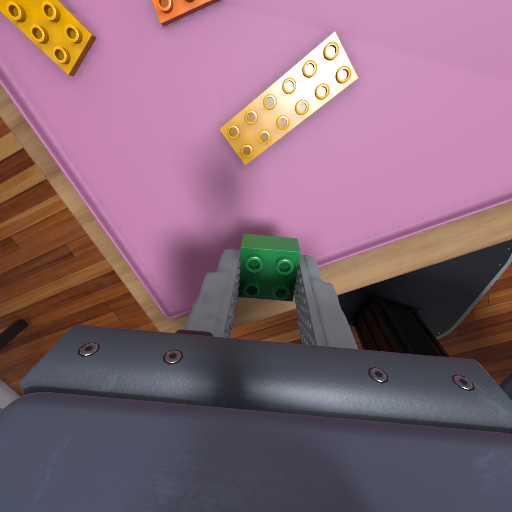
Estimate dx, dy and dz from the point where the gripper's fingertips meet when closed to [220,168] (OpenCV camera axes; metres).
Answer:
(-0.035, -0.076, 0.059)

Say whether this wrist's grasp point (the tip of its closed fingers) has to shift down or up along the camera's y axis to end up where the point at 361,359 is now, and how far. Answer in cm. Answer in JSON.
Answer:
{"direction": "down", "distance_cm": 2.0}

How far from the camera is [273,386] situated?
0.063 meters

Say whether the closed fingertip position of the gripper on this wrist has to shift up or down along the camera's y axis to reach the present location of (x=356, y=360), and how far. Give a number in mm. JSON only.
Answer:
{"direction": "down", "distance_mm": 20}

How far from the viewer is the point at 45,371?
62 millimetres

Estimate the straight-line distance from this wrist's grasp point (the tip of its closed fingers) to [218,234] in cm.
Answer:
9.7

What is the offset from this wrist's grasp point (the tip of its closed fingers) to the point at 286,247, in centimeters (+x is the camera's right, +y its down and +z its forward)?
(0.9, -1.1, -1.4)

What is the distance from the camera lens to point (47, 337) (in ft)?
4.389

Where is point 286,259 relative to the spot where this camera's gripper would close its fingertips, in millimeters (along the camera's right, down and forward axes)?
(9, -5, -20)

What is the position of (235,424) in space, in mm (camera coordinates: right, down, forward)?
(-4, 32, 54)

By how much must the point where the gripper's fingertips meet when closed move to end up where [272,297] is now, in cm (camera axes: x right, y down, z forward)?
(0.2, 1.7, -0.4)

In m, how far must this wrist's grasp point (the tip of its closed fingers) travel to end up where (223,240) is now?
0.096

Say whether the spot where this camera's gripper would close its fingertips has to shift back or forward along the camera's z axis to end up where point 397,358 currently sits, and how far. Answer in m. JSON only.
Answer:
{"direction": "back", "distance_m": 0.090}

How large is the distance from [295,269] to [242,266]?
0.029 metres

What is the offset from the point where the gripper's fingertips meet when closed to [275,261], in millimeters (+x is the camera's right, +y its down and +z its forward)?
(3, -4, -15)

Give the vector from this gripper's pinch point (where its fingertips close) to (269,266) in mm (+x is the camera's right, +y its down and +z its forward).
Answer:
(0, -1, -13)

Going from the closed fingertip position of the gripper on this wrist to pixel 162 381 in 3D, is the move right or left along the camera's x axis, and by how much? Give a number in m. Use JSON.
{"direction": "left", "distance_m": 0.028}

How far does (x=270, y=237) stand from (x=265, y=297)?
0.113 ft

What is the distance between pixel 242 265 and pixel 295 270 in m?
0.029

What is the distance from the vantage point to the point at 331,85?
0.189 metres
